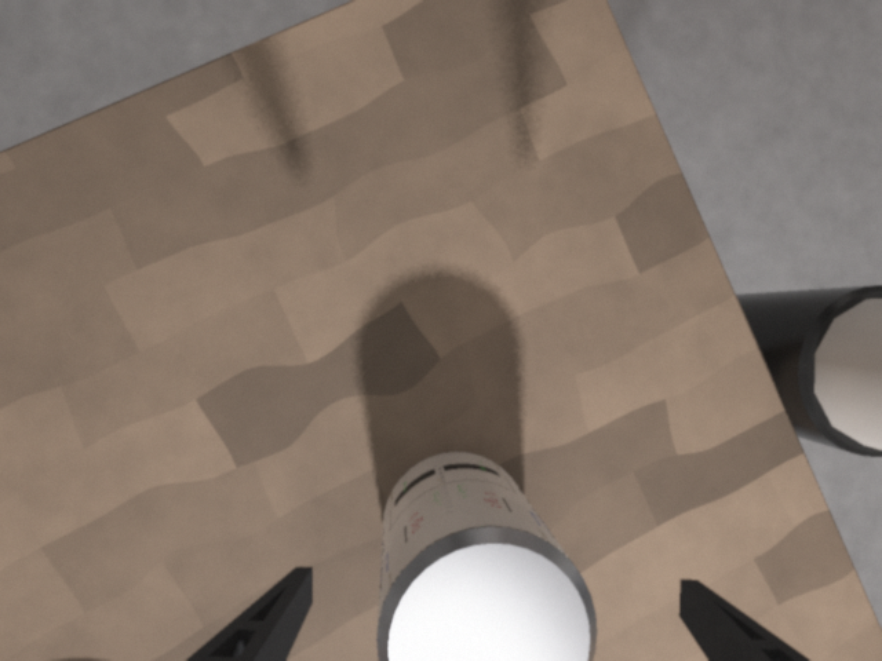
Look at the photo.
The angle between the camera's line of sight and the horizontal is 85°.
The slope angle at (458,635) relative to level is 0°.
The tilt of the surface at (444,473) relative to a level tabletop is 90°.
